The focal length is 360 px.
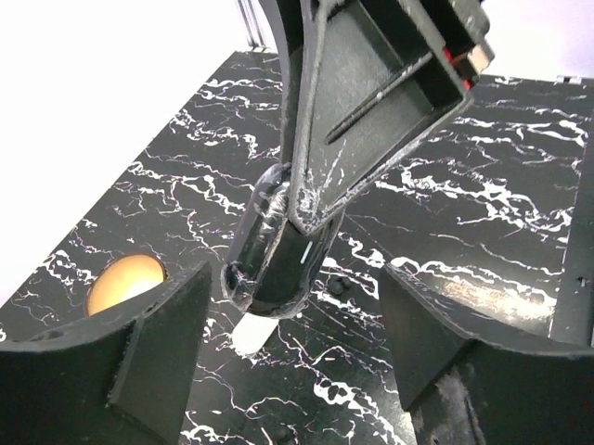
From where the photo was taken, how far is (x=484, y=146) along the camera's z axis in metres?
0.527

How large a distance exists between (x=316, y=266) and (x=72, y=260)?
56.9cm

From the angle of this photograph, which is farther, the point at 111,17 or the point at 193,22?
the point at 193,22

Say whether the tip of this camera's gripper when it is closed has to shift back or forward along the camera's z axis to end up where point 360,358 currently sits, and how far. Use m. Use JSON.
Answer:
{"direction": "forward", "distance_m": 0.255}

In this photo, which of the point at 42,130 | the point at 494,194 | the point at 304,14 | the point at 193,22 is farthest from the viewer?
the point at 193,22

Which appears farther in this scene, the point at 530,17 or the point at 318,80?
the point at 530,17

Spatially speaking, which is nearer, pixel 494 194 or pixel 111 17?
pixel 494 194

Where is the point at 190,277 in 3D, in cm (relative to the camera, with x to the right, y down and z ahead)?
(-3.7, 1.8, 12.3)

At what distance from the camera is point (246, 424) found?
391 millimetres

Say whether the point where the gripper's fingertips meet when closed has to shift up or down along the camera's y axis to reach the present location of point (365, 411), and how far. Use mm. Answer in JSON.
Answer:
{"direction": "down", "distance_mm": 174}

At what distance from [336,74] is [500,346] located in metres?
0.107

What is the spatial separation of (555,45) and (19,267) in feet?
3.096

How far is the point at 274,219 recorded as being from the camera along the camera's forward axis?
14.1 cm

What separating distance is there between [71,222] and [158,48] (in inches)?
13.94

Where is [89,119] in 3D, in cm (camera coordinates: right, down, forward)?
(-34.9, -17.8, 59.9)

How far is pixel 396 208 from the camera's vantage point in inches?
19.79

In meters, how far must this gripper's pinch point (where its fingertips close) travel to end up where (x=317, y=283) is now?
0.322

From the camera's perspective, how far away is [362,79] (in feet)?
0.452

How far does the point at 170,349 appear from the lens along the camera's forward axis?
0.104 metres

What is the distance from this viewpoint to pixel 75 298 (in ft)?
1.763

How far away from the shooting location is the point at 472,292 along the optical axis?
416mm

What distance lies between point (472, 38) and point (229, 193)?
1.610 feet

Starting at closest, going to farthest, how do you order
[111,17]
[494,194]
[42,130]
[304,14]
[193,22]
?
1. [304,14]
2. [494,194]
3. [42,130]
4. [111,17]
5. [193,22]

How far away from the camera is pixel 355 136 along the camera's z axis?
140mm

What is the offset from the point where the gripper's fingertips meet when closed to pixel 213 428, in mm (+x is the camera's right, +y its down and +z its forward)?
(-92, 205, 246)

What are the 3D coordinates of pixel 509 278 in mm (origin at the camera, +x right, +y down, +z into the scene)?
(245, 61, 416)

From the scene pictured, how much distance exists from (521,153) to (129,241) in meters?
0.604
